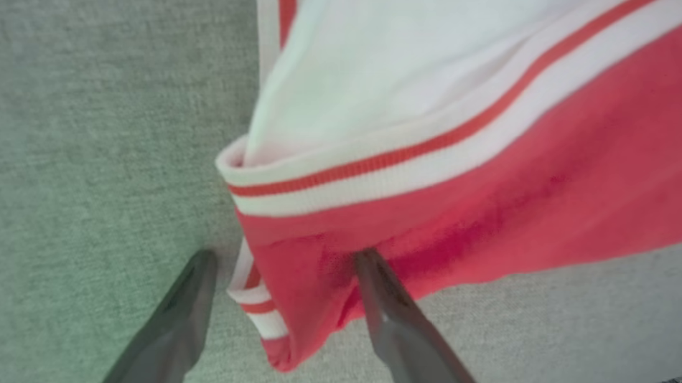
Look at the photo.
**Question:** Distance of point (36, 326) from camera < 20 cm? True or false?
**Answer:** True.

**Question:** What's the front-to-back distance from point (158, 317) to point (622, 131), relative to the camera?
**Answer:** 3.6 cm.

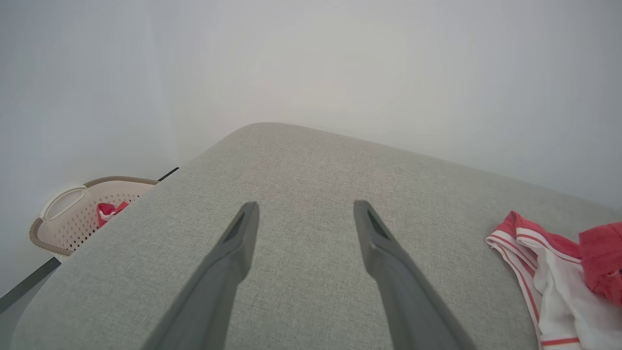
**Question:** Distance of point (311, 37) from camera < 30 cm? True or false?
**Answer:** False.

**Question:** What's the front-to-back distance from point (110, 231) to point (253, 34), relative to the camera?
**Answer:** 32.7 cm.

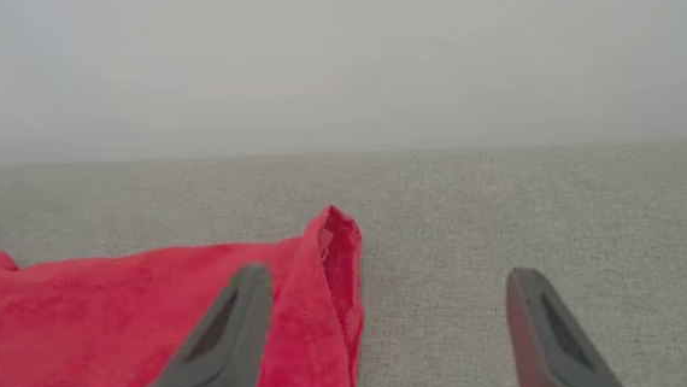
**Question:** Distance of point (150, 63) from camera < 20 cm? True or false?
**Answer:** False.

